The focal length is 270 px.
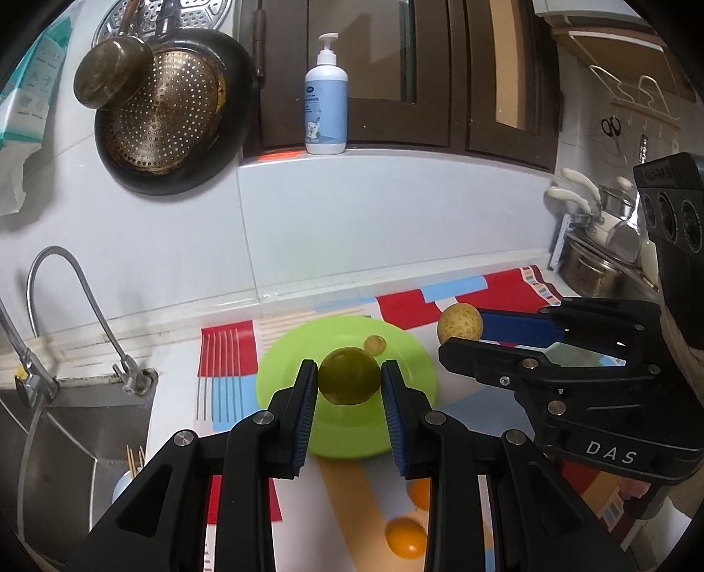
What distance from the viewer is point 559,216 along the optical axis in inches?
20.61

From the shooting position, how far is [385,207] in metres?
0.388

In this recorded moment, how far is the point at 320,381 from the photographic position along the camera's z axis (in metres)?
0.117

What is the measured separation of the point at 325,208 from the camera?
36.3cm

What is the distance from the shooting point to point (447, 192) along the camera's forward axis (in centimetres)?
40.3

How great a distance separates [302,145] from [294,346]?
0.973 ft

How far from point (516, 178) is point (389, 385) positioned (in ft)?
1.727

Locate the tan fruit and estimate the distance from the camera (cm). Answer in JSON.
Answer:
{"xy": [460, 322], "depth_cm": 12.7}

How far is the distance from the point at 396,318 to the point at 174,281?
35.1 cm

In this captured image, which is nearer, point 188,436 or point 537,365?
point 188,436

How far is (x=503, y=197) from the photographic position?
0.441 m

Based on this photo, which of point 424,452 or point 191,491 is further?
point 424,452

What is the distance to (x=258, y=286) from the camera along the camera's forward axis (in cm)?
39.6

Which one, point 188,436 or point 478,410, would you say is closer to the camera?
point 188,436

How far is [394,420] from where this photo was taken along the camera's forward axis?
0.088 meters

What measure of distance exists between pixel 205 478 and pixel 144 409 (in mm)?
349

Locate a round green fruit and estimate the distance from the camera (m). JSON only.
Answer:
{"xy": [349, 374], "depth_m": 0.115}

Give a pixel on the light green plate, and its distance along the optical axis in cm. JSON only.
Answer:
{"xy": [281, 374], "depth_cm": 31.8}

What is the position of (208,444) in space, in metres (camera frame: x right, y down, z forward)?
(-0.043, 0.045, 0.066)

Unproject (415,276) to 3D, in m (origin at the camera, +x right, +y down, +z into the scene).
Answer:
(0.116, -0.039, 0.460)
